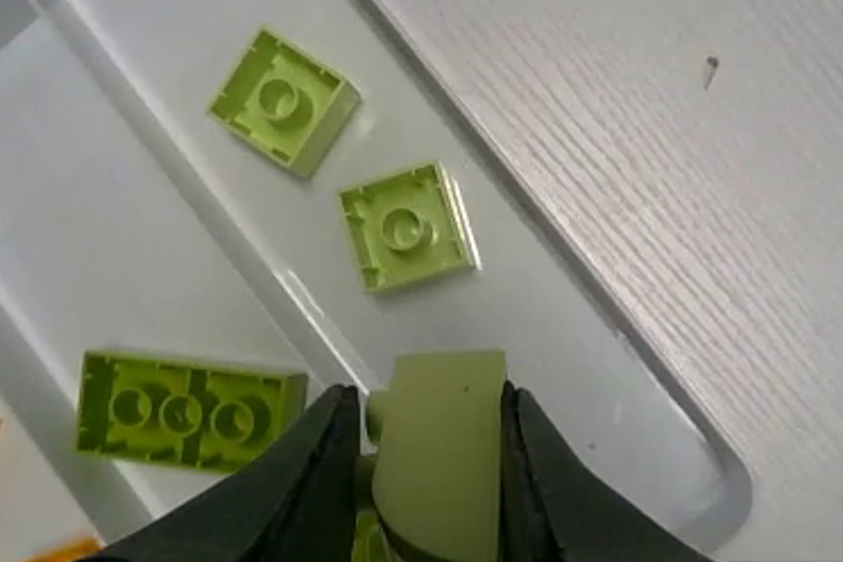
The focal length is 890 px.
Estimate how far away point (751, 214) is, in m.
0.27
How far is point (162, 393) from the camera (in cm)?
26.7
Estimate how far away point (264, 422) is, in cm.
26.4
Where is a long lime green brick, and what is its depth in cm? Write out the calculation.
Position in the image: (148, 409)
Edge pixels: (183, 466), (196, 362)
Size in the image = √((196 - 183)² + (466 - 362)²) = 105 px
Physical size ≈ 3.1 cm
Distance from the camera = focal length × physical size / size in the image = 890 × 3.1 / 105 = 26.3 cm
